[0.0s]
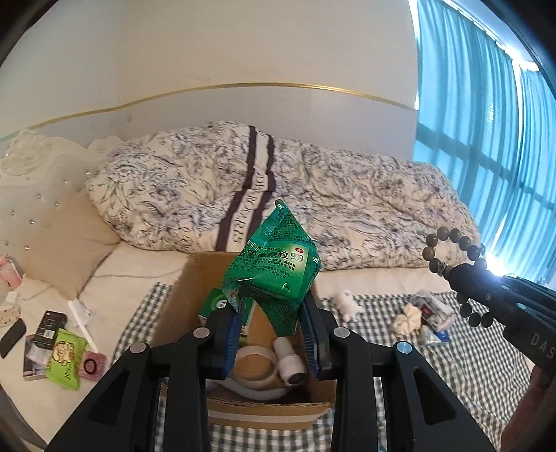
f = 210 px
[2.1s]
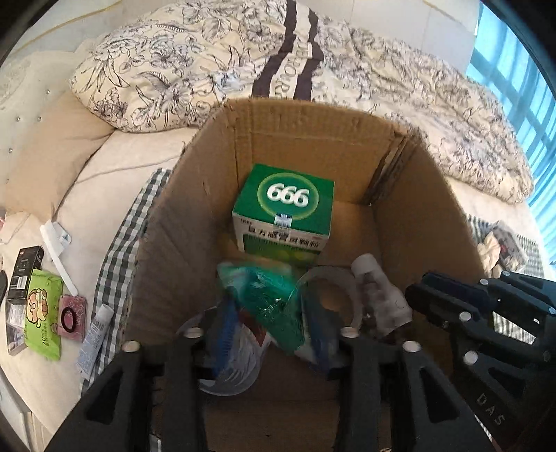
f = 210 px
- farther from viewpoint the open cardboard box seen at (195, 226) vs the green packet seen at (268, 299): the open cardboard box
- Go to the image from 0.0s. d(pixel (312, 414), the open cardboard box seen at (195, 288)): 0.298 m
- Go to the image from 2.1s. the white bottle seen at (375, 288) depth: 0.201 m
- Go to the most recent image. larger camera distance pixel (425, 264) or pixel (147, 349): pixel (425, 264)
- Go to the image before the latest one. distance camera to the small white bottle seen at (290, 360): 0.308 m
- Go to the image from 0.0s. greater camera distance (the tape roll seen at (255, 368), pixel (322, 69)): pixel (322, 69)
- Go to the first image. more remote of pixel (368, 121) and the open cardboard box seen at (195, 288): pixel (368, 121)
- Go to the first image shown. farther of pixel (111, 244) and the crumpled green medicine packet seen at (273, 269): pixel (111, 244)
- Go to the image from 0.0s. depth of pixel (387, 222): 0.656 m
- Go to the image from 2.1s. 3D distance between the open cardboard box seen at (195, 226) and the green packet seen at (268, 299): 0.086 m
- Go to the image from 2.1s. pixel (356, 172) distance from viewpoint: 0.247 m
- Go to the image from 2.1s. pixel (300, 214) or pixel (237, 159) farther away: pixel (237, 159)
